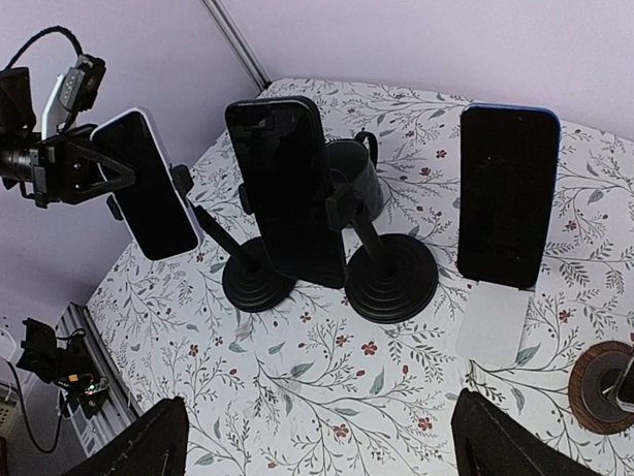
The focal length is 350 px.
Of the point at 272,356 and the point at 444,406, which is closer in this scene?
the point at 444,406

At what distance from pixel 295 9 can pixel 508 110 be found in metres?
0.56

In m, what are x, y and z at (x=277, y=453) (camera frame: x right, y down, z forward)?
(-0.044, 0.242, 0.343)

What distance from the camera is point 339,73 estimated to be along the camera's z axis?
0.69 metres

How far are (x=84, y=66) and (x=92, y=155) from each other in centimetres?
8.4

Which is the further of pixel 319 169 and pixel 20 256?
pixel 20 256

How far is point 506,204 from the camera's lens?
231mm

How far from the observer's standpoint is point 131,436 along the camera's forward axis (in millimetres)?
67

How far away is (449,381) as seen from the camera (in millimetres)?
318

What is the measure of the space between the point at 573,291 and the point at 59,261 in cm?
90.7

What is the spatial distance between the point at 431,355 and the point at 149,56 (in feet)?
2.52

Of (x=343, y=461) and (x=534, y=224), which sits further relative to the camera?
(x=343, y=461)

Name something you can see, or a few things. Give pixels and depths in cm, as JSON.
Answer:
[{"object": "phone", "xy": [147, 183], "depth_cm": 30.2}]

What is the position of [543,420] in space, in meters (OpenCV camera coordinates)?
(0.216, 0.173, 0.256)

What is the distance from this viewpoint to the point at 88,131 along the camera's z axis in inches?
11.57

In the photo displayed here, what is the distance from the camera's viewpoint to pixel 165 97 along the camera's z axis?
702mm

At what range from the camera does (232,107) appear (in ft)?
0.69

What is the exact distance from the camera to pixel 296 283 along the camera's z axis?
0.46m
